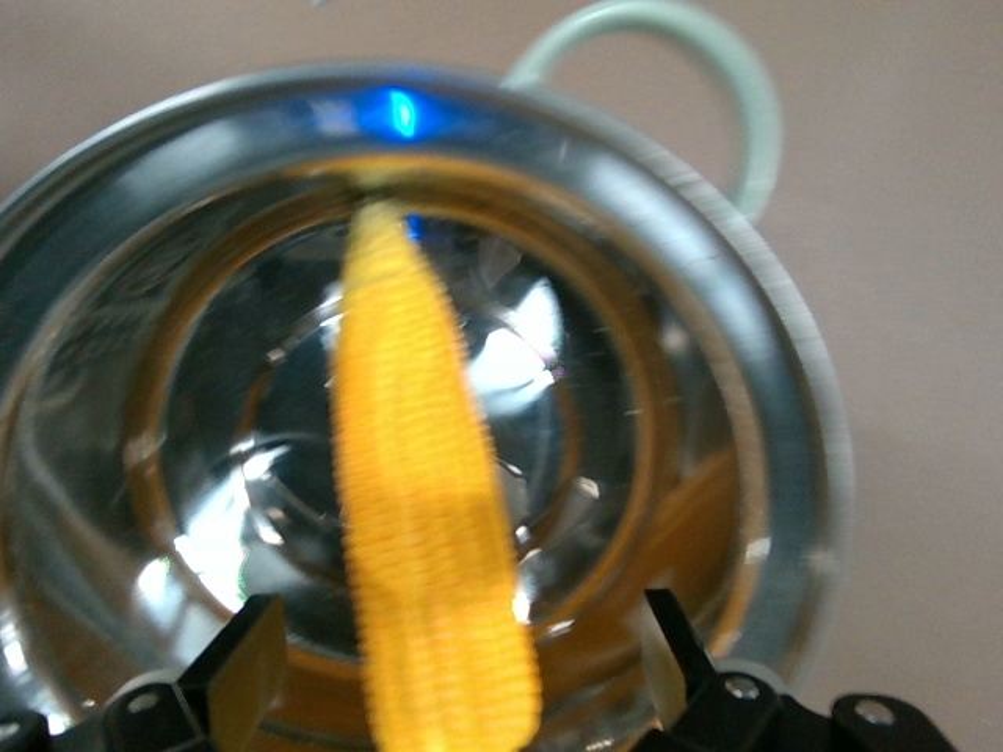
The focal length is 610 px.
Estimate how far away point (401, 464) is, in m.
0.195
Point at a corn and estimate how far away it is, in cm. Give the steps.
Pixel: (417, 470)
Edge pixels: (337, 491), (497, 469)
Size in pixels = sqrt((497 - 337)**2 + (491 - 469)**2) = 162 px
True size ~ 5.4 cm
Depth = focal length * true size / size in pixels = 610 * 5.4 / 162 = 20.3 cm
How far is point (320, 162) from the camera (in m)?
0.147
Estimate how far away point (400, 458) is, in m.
0.194
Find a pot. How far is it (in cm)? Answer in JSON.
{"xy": [754, 359], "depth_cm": 16.0}
